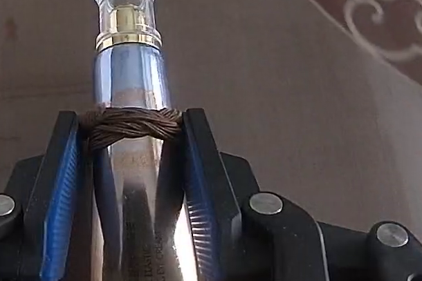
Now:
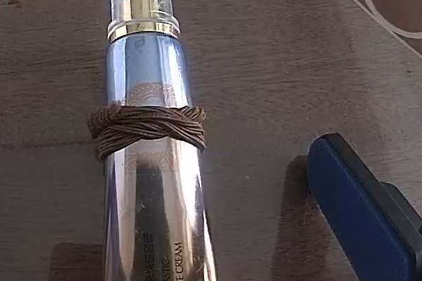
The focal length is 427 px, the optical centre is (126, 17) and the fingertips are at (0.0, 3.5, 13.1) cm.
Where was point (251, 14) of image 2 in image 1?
[237, 40]
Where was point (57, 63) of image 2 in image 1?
[54, 89]
